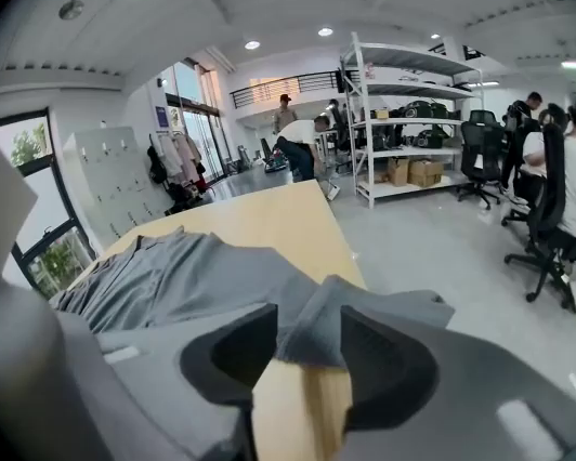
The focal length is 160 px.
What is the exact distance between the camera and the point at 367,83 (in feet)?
3.854

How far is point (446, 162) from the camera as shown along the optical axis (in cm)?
190.2

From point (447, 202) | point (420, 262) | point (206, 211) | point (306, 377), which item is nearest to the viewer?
point (306, 377)

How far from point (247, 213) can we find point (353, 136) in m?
2.187

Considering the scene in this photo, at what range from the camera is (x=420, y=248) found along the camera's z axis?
1101 mm

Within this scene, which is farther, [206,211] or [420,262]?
[420,262]

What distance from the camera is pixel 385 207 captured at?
177.5cm

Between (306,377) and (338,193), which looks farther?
(338,193)

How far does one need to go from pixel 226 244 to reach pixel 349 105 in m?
2.366

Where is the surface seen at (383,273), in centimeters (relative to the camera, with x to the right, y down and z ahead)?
(68.9, 31.7, 104.4)

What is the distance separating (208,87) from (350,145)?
6185 mm

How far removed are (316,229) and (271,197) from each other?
27.7cm

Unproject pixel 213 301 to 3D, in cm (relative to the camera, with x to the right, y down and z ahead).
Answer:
(-8.8, 8.2, 17.8)

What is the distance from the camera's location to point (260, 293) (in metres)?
0.171

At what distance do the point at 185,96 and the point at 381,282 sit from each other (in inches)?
242.88

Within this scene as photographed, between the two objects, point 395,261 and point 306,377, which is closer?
point 306,377

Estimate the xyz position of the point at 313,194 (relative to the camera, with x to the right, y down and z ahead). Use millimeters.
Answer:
(71, -103, 450)

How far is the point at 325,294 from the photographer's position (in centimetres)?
13.6

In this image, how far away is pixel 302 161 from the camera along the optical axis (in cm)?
201.0

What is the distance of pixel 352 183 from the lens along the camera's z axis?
7.551ft

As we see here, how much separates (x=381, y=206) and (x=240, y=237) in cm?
197.6

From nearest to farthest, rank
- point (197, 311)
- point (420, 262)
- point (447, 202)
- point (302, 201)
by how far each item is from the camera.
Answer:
point (197, 311) → point (302, 201) → point (420, 262) → point (447, 202)

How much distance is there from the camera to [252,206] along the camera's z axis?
486mm
